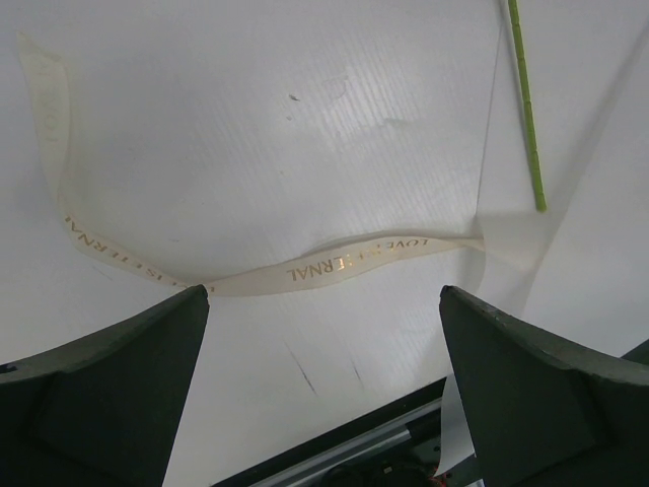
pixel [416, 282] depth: 32.4 centimeters.
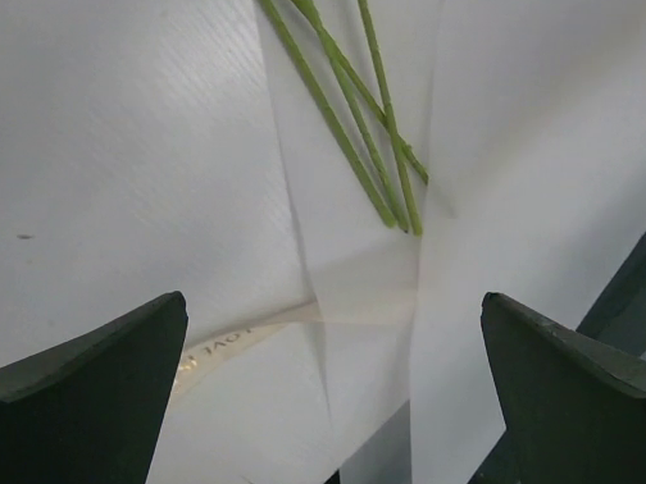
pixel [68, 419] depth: 8.6 centimeters.
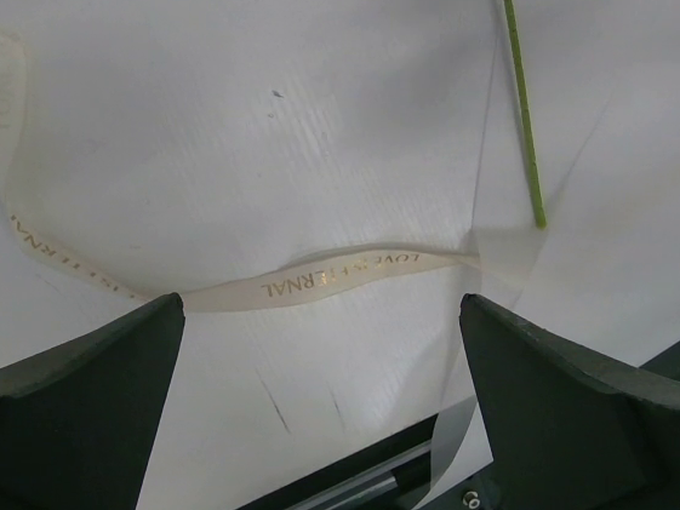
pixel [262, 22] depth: 27.5 centimeters.
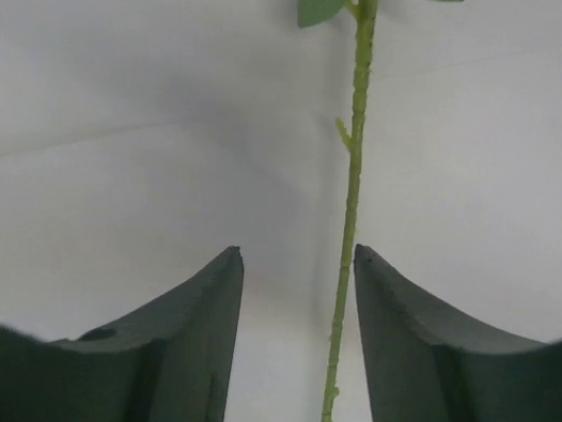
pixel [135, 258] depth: 19.1 centimeters.
